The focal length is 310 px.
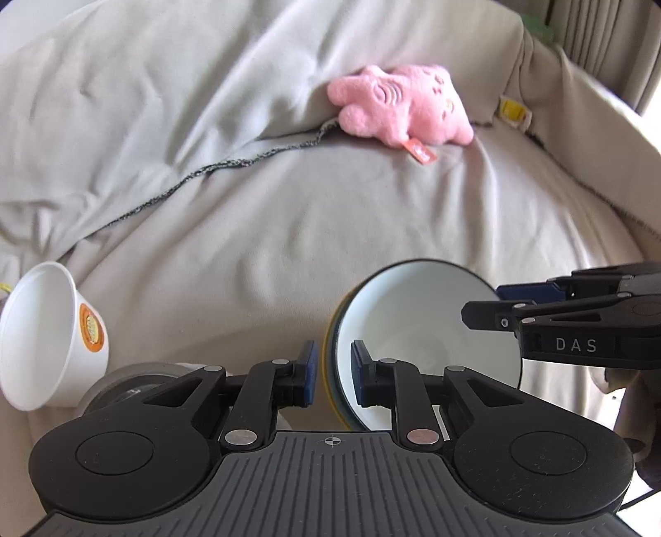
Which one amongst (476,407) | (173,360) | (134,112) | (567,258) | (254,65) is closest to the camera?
(476,407)

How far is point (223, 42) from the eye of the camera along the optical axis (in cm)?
28.1

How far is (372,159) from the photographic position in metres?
0.412

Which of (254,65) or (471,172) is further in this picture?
(471,172)

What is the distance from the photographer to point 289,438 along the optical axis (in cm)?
6.0

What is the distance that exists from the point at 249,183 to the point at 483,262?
0.296 meters

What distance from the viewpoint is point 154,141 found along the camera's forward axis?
0.328 meters

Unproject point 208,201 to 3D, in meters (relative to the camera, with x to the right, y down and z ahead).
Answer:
(-0.150, -0.087, 0.349)

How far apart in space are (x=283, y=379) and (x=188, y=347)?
0.196 meters

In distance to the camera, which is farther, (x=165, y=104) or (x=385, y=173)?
(x=385, y=173)

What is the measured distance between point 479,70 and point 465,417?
2.267ft

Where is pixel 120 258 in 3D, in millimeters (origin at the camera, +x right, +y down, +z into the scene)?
(-242, -16, 293)

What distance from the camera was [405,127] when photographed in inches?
16.24

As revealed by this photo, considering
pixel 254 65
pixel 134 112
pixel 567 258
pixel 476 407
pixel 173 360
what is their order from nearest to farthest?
pixel 476 407 < pixel 173 360 < pixel 134 112 < pixel 254 65 < pixel 567 258

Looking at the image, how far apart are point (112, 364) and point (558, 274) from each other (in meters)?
0.542

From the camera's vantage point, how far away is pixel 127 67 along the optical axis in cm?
23.6

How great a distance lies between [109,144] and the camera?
0.289 metres

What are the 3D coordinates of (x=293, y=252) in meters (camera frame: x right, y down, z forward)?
(-0.039, -0.021, 0.318)

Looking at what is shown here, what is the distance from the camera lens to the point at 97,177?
31.1cm

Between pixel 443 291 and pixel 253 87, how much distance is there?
0.342 metres

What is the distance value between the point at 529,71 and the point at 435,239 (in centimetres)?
57.2

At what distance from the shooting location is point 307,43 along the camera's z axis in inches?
13.17
